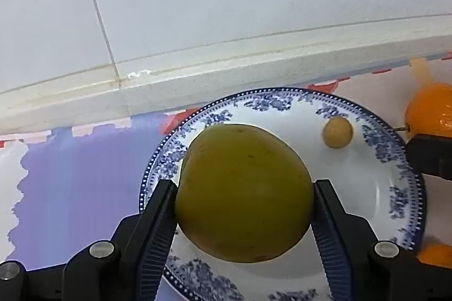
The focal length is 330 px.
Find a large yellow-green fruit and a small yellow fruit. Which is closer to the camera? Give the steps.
Large yellow-green fruit: at (245, 190), depth ≈ 8.8 cm
Small yellow fruit: at (338, 131), depth ≈ 26.5 cm
Depths: 8.8 < 26.5
Closer to the camera: large yellow-green fruit
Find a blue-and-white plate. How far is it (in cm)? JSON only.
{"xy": [284, 292], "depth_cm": 18.2}
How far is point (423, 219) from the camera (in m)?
0.20
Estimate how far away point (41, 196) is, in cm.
24.9
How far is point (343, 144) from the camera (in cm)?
26.8
